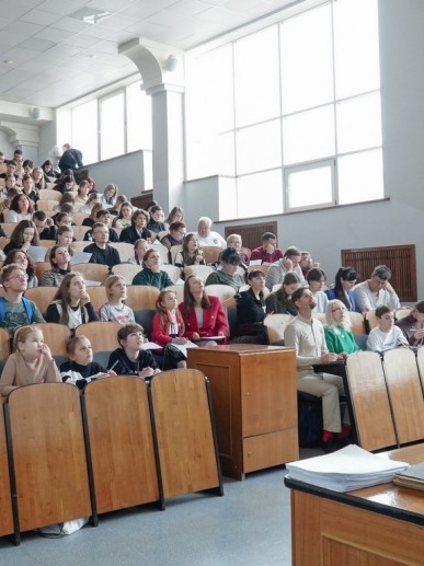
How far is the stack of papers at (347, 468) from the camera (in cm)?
122.3
